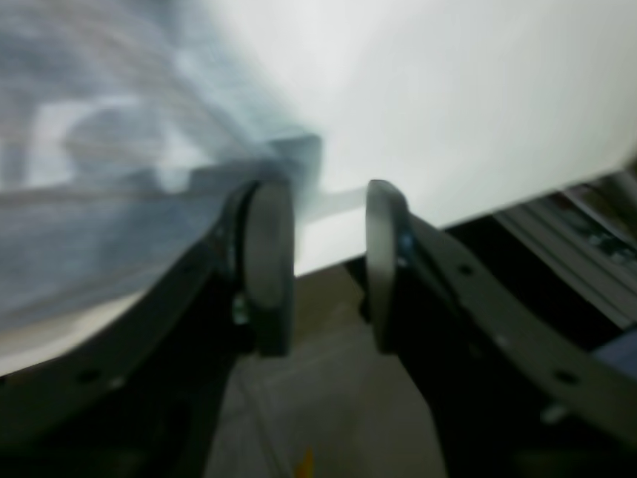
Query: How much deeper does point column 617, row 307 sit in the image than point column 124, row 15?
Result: Approx. 327mm
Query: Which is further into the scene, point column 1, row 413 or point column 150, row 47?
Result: Point column 150, row 47
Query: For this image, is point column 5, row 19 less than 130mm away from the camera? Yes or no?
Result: Yes
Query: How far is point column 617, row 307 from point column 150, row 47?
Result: Approx. 492mm
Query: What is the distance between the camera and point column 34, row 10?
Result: Approx. 75mm
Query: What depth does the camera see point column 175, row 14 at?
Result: Approx. 86mm
